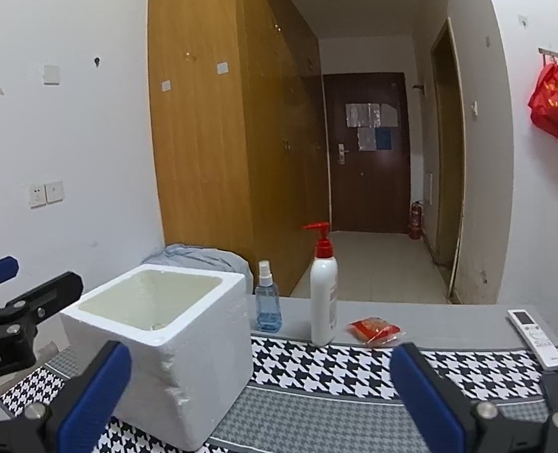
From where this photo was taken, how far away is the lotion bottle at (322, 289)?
approximately 18.1in

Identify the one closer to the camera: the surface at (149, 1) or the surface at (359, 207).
the surface at (149, 1)

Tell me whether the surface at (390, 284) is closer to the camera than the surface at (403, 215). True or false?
true

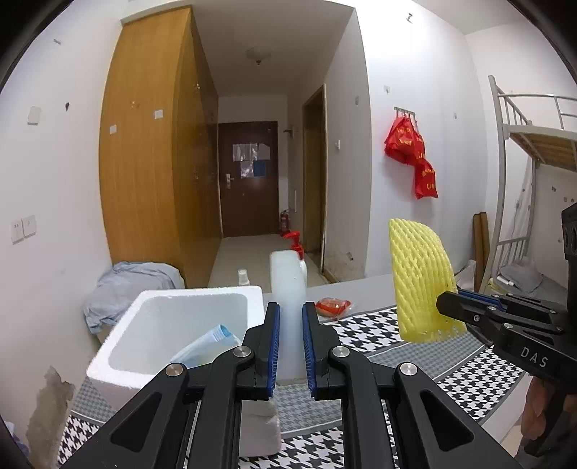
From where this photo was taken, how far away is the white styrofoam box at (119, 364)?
approximately 6.0in

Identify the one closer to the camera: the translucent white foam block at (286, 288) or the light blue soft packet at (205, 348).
the translucent white foam block

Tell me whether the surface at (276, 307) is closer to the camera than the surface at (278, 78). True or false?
true

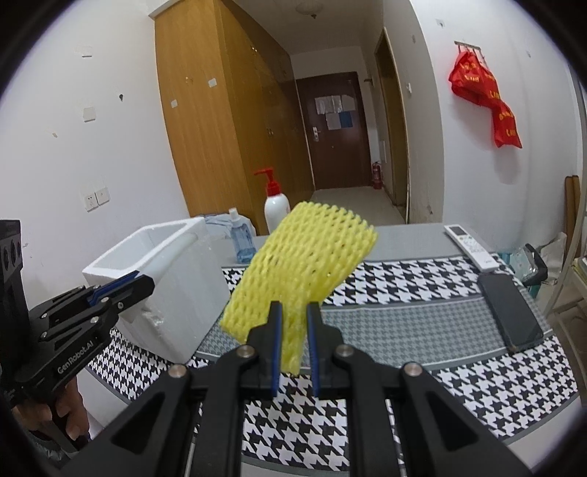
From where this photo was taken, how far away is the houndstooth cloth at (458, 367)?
approximately 7.4in

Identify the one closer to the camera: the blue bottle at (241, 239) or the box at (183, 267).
the box

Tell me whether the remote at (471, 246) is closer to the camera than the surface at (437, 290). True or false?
false

